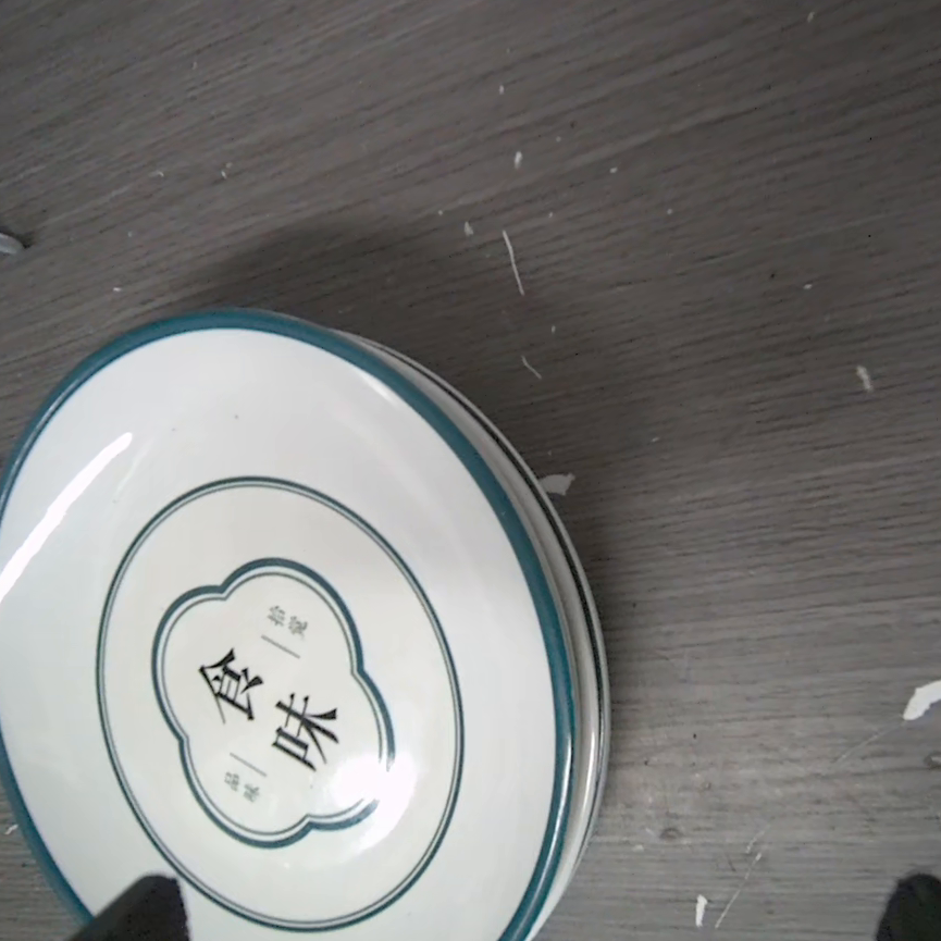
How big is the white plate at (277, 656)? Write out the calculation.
True span: about 17.5 cm
Edges: (16, 450), (550, 901)
Span in the image = sqrt((550 - 16)^2 + (901 - 450)^2) = 699 px
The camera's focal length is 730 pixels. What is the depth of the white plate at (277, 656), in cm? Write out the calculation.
Depth = focal length * true span / span in the image = 730 * 17.5 / 699 = 18.3 cm
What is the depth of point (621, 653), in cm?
19.6
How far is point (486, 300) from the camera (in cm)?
19.8
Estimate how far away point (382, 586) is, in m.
0.17
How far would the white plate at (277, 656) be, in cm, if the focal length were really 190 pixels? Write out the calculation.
Depth = focal length * true span / span in the image = 190 * 17.5 / 699 = 4.8 cm
